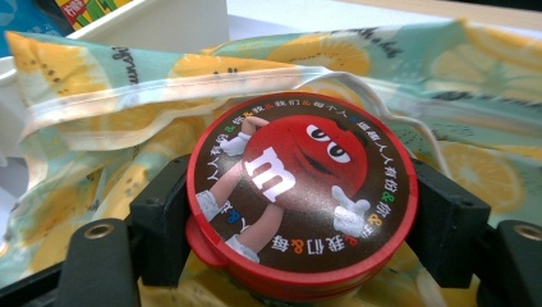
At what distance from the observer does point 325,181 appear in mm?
73

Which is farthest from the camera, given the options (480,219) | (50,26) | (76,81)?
(50,26)

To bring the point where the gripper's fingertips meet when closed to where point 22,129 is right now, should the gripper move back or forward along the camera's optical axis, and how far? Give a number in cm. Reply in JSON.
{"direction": "forward", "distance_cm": 2.8}

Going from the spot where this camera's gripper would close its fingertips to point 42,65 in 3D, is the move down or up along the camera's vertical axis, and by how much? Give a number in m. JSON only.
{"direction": "up", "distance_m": 0.038}

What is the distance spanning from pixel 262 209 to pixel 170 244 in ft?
0.08

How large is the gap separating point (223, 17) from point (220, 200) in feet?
0.67

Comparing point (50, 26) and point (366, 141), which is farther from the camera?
point (50, 26)

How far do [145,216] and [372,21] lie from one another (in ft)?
0.97

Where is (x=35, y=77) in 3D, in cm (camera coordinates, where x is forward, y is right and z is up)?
(10.0, -8.5, 2.7)

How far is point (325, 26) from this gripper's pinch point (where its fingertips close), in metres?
0.22

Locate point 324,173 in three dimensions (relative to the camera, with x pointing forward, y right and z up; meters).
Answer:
(0.075, 0.014, -0.005)

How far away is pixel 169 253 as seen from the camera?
6.7 cm

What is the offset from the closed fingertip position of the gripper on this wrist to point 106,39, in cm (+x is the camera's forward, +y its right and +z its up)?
(3.4, -9.6, 6.7)

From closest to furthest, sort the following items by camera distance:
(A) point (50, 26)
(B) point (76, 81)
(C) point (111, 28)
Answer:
1. (B) point (76, 81)
2. (C) point (111, 28)
3. (A) point (50, 26)

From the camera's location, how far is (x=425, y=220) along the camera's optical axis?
7.7 cm

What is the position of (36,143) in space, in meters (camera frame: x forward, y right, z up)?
(0.110, -0.094, 0.004)

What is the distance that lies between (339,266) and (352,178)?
0.077 ft

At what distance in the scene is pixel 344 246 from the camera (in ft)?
0.21

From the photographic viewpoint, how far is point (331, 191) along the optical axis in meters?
0.07

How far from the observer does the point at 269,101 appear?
0.09m

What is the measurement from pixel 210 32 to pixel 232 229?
19.9cm

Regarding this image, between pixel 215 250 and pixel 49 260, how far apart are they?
79mm

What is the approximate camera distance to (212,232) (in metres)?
0.07

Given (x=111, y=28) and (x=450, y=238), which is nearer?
(x=450, y=238)

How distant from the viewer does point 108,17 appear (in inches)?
5.72

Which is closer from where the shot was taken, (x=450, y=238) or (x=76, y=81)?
(x=450, y=238)

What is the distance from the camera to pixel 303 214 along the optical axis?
68mm
